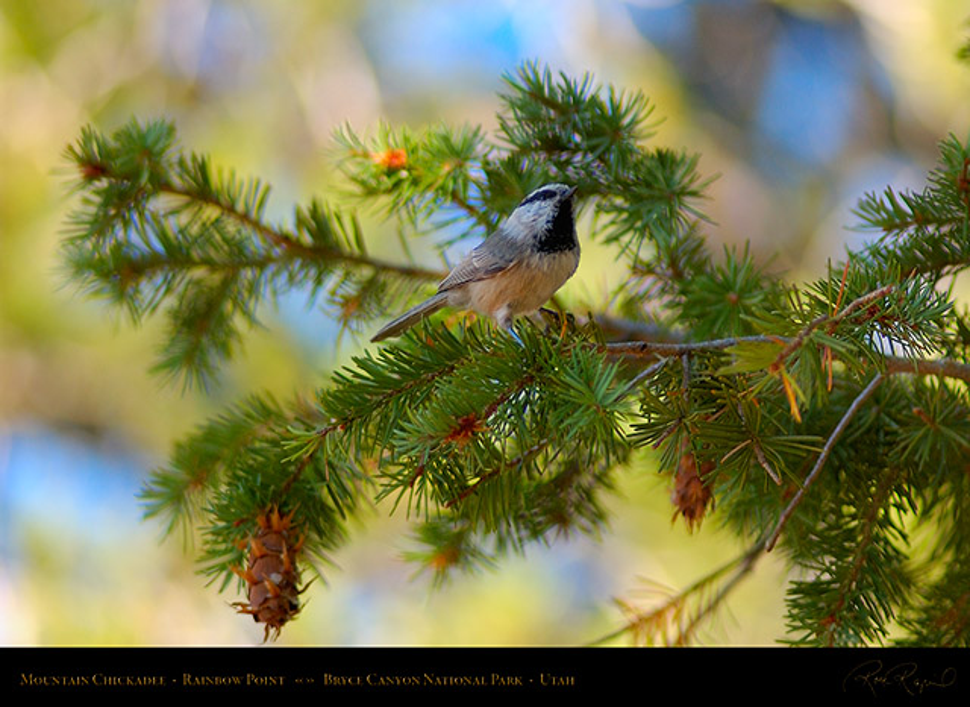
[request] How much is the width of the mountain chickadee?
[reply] Approx. 1.8 inches
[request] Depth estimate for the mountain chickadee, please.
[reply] Approx. 29.3 inches
